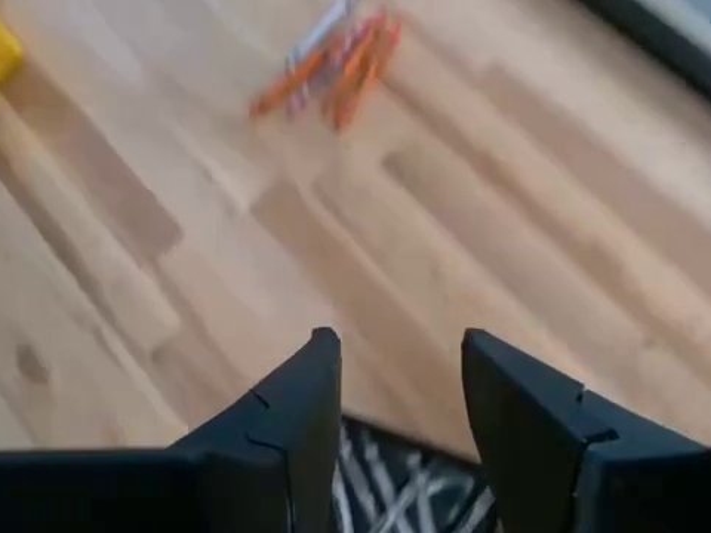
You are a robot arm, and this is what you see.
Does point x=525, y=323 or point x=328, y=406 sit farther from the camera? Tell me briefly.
Point x=525, y=323 is farther.
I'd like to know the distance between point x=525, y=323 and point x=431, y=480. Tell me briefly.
Looks like 11.6cm.
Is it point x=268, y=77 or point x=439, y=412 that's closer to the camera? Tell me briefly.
Point x=439, y=412 sits closer.
